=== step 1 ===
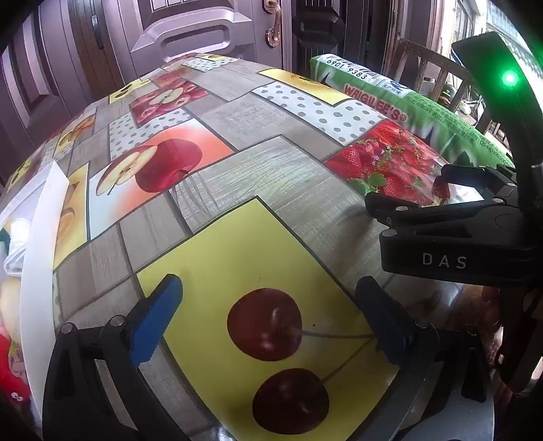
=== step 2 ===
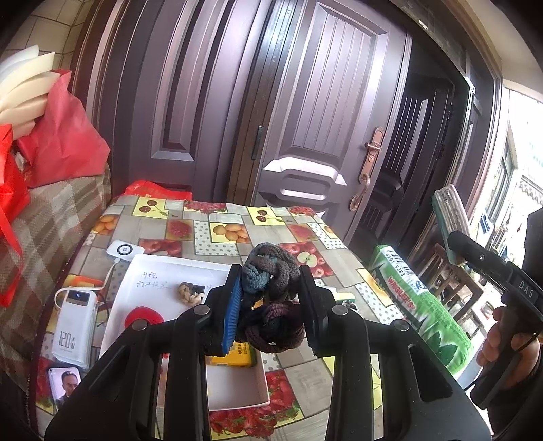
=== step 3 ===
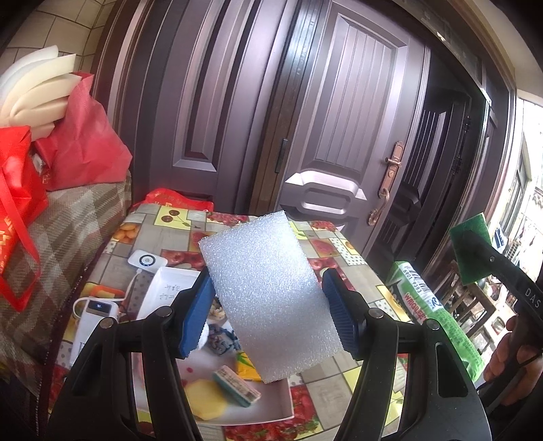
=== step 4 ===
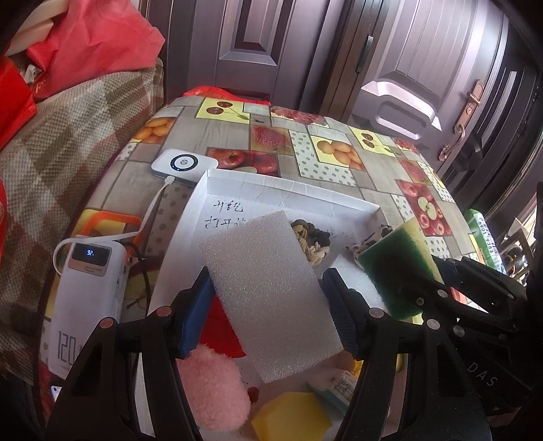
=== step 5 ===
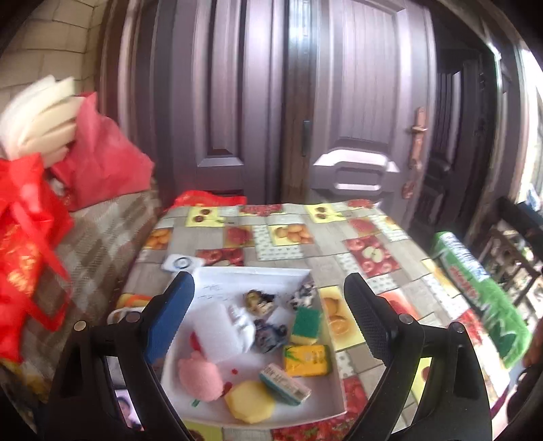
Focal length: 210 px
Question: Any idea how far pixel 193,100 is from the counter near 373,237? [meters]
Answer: 0.88

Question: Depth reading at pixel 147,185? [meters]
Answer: 0.59

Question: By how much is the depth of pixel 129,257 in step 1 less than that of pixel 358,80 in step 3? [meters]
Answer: 0.67

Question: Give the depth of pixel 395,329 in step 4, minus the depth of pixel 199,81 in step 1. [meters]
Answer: -0.23

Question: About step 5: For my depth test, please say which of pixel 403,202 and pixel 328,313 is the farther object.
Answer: pixel 403,202

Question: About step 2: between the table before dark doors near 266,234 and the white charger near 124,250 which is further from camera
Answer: table before dark doors

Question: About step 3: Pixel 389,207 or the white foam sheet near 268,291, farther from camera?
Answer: pixel 389,207

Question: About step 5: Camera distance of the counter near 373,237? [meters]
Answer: 0.60

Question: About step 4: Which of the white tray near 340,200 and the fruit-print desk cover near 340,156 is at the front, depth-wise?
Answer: white tray

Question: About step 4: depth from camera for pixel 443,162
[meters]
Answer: 0.83

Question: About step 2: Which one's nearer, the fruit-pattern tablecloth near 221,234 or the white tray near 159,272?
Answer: white tray

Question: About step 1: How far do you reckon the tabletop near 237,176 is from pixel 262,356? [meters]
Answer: 0.13

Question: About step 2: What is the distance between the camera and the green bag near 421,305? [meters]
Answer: 0.55

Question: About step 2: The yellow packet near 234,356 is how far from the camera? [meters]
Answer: 0.28

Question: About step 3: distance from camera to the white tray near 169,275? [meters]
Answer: 0.41

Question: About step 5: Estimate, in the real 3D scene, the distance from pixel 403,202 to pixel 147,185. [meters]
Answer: 1.31

